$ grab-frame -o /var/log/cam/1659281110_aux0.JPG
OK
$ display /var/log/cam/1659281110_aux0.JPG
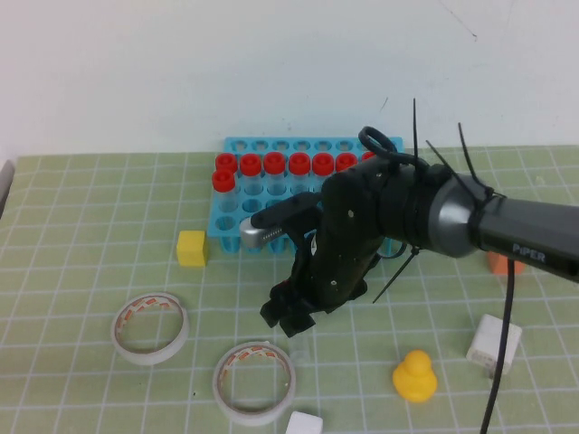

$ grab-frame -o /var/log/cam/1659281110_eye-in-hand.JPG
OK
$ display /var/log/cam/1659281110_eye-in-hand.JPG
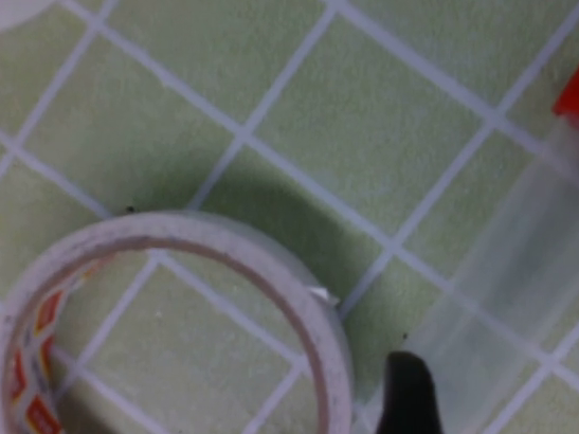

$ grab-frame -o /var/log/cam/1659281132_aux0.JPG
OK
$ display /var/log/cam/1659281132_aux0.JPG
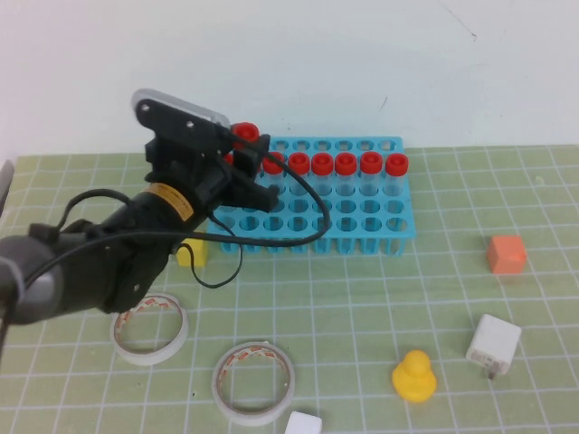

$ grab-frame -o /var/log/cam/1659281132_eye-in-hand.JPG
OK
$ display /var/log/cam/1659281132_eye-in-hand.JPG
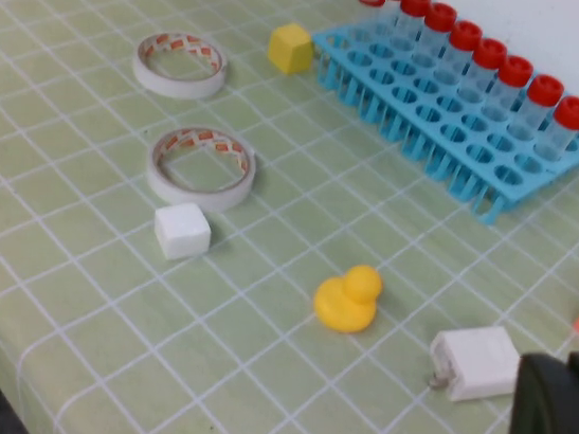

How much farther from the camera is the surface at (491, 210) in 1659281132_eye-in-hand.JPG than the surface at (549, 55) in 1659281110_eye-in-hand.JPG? 0.427 m
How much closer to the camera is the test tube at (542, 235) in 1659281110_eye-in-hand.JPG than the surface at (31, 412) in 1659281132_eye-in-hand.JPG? 0.262 m
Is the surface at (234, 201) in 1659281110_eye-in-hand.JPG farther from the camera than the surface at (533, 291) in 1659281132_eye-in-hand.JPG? No
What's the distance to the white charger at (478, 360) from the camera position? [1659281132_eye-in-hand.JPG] 0.451 m
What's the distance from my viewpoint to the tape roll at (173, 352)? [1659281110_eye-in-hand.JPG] 0.175 m
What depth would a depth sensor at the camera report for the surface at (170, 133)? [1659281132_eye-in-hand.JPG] 0.571 m
